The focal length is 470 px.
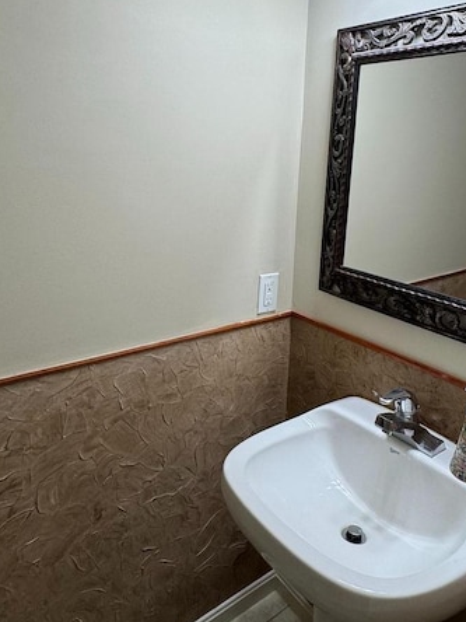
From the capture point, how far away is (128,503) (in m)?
1.28

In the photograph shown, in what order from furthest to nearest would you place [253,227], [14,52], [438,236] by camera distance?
[253,227], [438,236], [14,52]

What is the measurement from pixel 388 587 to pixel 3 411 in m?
0.80

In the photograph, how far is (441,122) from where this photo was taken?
1.01m

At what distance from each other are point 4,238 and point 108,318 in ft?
0.93

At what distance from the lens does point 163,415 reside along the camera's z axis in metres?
1.27

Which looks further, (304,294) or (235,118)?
(304,294)

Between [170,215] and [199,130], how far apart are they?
213 millimetres

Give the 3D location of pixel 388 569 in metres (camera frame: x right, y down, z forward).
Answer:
(0.32, 0.52, 1.01)

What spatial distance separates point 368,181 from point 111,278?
0.68 m

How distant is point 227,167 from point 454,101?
547 mm

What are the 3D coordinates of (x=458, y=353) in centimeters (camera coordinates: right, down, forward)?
(50, 9, 104)

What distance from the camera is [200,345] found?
1278 millimetres

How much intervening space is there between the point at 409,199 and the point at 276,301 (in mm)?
476

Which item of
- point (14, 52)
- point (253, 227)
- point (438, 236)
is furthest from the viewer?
point (253, 227)

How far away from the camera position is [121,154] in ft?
3.36

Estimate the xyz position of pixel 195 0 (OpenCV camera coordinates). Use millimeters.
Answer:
(-83, -706, 1017)

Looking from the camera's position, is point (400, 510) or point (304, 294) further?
point (304, 294)

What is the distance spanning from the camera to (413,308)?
1091 millimetres

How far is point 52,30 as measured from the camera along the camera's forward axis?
2.90 feet

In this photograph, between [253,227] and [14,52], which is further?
[253,227]

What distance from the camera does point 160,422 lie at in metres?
1.27

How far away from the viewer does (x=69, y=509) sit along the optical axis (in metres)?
1.19
